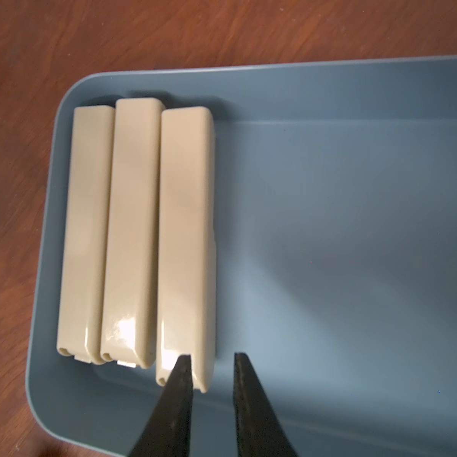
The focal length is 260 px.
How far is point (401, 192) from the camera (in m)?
0.14
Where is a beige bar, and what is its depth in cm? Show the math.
Location: (91, 156)
Edges: (65, 233), (106, 235)
Apparent span = sqrt((106 - 65)^2 + (235 - 233)^2) = 41 px
Physical span: about 2.4 cm
Depth = focal length * physical span / apparent span = 260 * 2.4 / 41 = 15.2 cm
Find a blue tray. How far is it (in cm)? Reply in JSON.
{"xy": [403, 194], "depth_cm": 14.4}
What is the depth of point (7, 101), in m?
0.21
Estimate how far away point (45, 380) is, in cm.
14.7
